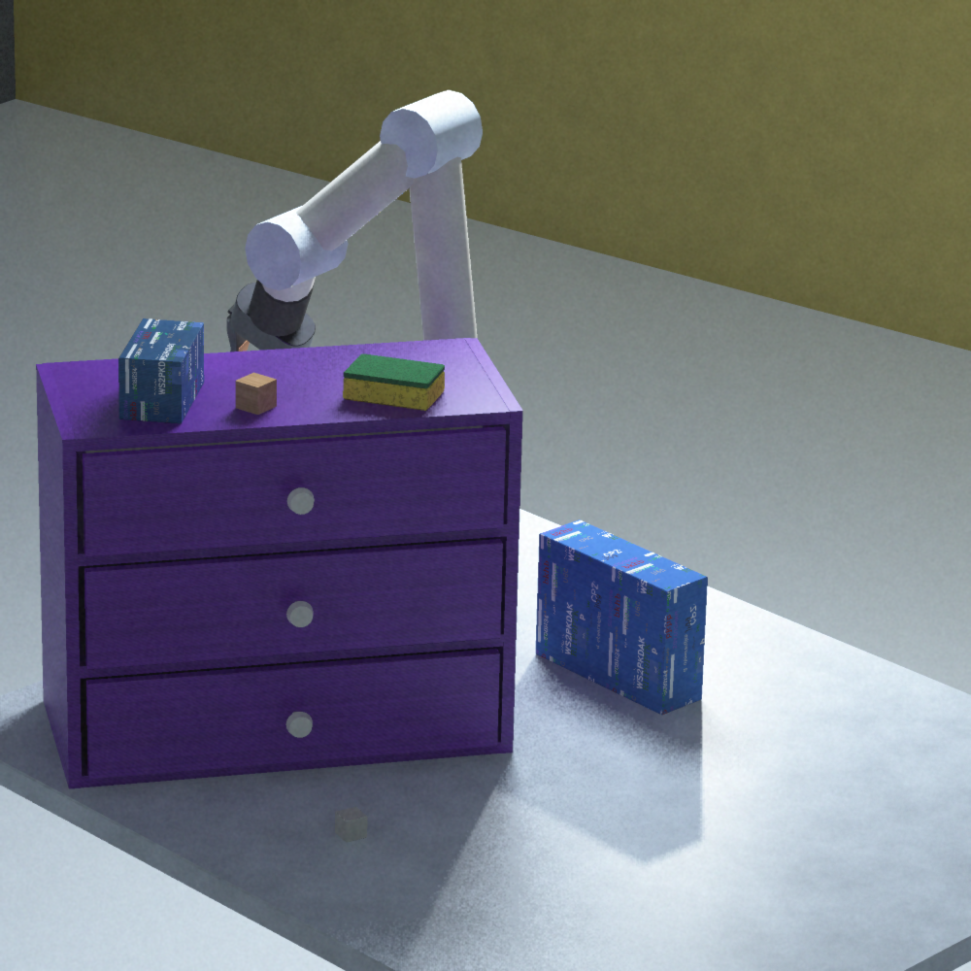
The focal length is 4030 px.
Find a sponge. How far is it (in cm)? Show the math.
Location: (393, 382)
Edge pixels: (342, 375), (444, 388)
Apparent size = √((444 − 342)² + (388 − 375)²) = 103 px
Physical size ≈ 10.7 cm
Depth = focal length × physical size ÷ apparent size = 4030 × 10.7 ÷ 103 = 418.7 cm
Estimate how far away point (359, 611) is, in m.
4.203
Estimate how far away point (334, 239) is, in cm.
450.1
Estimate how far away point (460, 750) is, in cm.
430.8
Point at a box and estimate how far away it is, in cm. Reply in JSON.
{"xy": [161, 371], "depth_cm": 409.5}
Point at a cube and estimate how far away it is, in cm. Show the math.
Location: (255, 393)
Edge pixels: (235, 393), (276, 393)
Apparent size = 276 − 235 = 41 px
Physical size ≈ 4.2 cm
Depth = focal length × physical size ÷ apparent size = 4030 × 4.2 ÷ 41 = 412.8 cm
